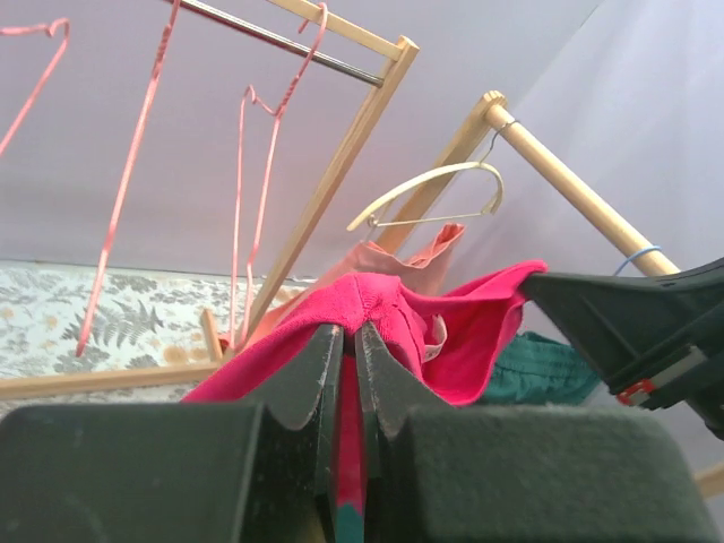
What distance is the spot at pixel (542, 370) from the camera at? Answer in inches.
24.5
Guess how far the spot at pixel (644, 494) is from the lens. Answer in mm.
30
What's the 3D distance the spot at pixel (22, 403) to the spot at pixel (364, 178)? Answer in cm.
69.7
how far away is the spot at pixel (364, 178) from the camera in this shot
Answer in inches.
36.9
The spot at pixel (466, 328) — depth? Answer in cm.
29.1
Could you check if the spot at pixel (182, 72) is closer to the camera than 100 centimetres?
Yes.
